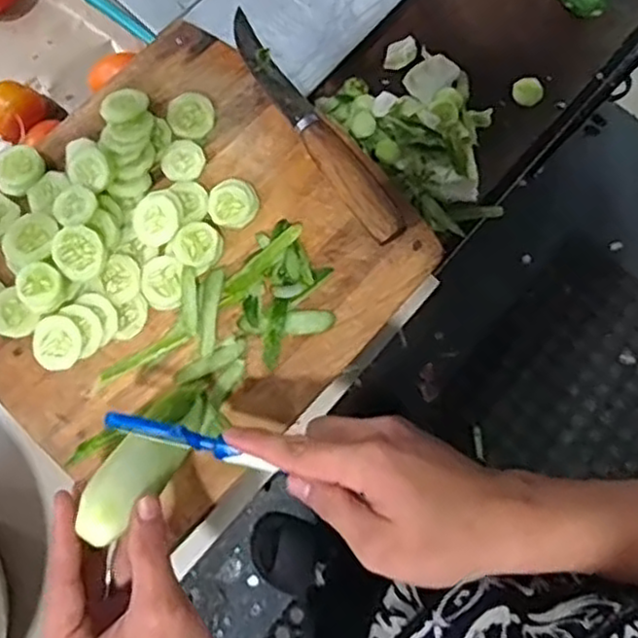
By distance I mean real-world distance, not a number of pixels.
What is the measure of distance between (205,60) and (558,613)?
0.42 meters

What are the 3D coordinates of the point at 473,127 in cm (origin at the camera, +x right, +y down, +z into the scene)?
(15.1, -19.2, 68.2)

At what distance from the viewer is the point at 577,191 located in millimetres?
1520

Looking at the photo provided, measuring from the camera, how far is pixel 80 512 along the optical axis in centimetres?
38.9

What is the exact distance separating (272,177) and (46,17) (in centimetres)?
35.3

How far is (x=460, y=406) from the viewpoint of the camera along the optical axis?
4.899ft

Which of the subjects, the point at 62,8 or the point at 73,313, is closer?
the point at 73,313

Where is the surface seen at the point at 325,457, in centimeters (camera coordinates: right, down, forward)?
(0.2, 6.9, 39.1)

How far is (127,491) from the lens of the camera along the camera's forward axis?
400mm

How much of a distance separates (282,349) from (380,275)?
0.285 ft

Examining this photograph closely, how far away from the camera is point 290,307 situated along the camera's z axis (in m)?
0.50

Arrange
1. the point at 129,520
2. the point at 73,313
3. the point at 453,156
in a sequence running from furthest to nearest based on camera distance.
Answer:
the point at 453,156 → the point at 73,313 → the point at 129,520

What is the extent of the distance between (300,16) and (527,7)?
240mm

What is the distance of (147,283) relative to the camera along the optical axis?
494 millimetres

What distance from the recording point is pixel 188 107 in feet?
1.68

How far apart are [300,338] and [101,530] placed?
0.18 meters

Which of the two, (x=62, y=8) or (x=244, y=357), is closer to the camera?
(x=244, y=357)

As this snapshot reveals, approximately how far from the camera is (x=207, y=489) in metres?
0.49

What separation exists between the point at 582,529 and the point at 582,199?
1257mm

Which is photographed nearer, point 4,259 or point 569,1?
point 4,259

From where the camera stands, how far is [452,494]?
1.279 feet

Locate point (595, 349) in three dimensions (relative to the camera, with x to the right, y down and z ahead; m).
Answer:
(0.562, 0.047, 1.523)

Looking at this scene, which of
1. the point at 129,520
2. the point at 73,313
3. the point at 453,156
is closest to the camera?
the point at 129,520
